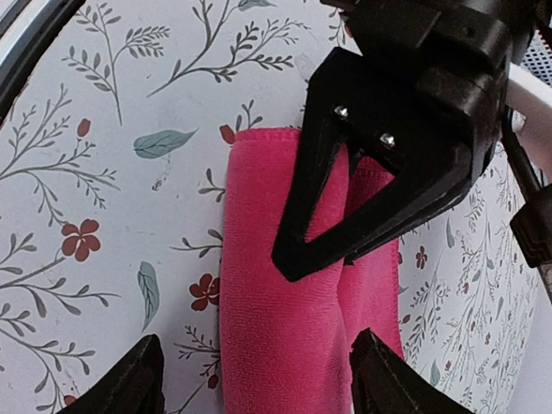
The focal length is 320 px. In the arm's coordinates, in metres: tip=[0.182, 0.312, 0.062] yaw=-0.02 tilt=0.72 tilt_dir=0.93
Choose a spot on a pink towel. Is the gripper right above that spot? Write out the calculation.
Pink towel: at (271, 311)
Where the gripper would land: (215, 319)
Offset right in the image ≈ 0.015 m
Offset up in the image ≈ 0.007 m
Image right, in the arm's axes = (cos(yaw), sin(yaw)) = (cos(-0.02), sin(-0.02)) = (1.000, -0.020)
Image up, in the arm's axes = (-sin(yaw), cos(yaw)) = (0.020, 1.000)
Move = offset right · image right + offset up · image up = 0.015 · (1.000, -0.020) + 0.007 · (0.020, 1.000) = (0.015, 0.007) m
Goal = tip + move = (0.182, 0.312) + (0.015, 0.007) = (0.197, 0.319) m
Length of the move = √(0.015² + 0.007²) = 0.017 m
Lined up (within 0.02 m)? 0.017 < 0.02, so yes
